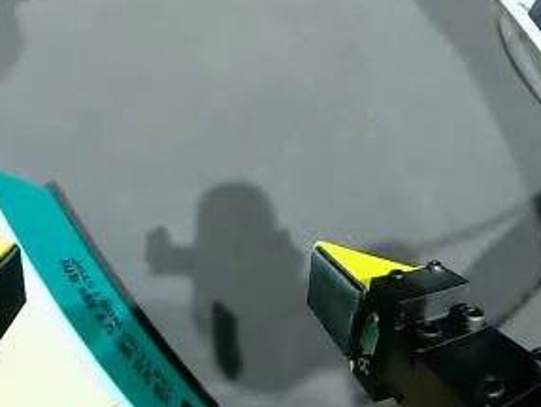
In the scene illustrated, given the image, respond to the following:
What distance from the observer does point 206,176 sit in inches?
14.70

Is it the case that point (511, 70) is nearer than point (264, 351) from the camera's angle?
No

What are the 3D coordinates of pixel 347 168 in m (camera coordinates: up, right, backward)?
(0.032, 0.078, -0.397)

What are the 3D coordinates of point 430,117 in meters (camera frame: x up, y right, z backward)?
(0.085, 0.184, -0.419)

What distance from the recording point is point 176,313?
360mm

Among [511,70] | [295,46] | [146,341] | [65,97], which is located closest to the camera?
[146,341]

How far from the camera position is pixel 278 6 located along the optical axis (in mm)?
399

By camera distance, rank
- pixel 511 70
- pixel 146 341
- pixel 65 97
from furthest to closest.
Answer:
pixel 511 70
pixel 65 97
pixel 146 341

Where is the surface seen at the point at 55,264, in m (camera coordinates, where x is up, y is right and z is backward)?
(-0.050, -0.146, -0.251)

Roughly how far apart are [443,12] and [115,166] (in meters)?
0.43

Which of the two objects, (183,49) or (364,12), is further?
(364,12)

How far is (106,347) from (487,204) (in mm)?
412

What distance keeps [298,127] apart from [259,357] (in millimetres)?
229

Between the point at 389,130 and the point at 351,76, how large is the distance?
71mm

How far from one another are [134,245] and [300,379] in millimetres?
212

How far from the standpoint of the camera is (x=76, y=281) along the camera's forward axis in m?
0.27

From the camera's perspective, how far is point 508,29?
0.45m

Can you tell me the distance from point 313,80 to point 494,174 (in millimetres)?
252

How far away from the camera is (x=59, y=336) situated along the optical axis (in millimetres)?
333

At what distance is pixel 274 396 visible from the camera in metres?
0.37

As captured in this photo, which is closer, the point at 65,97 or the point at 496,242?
the point at 65,97

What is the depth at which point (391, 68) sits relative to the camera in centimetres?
41.5

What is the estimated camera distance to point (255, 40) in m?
0.39
